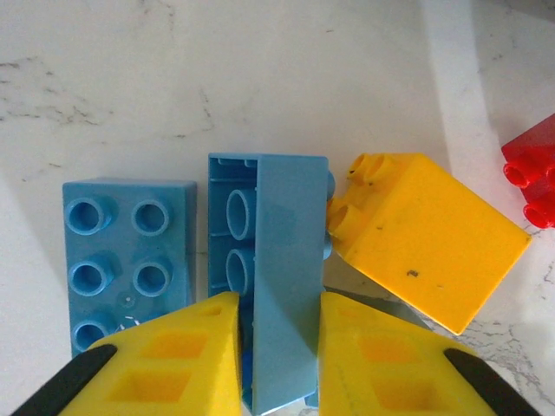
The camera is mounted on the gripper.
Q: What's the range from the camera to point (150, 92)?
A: I'd say 4.0 in.
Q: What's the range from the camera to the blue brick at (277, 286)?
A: I'd say 3.2 in.
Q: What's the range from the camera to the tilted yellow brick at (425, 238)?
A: I'd say 3.3 in.
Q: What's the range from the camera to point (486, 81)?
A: I'd say 4.3 in.
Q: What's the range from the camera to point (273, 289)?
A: I'd say 3.2 in.
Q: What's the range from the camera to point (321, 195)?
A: I'd say 3.3 in.
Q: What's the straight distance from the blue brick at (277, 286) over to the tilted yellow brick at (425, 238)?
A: Roughly 1.5 in.
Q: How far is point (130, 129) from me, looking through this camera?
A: Somewhere near 4.1 in.
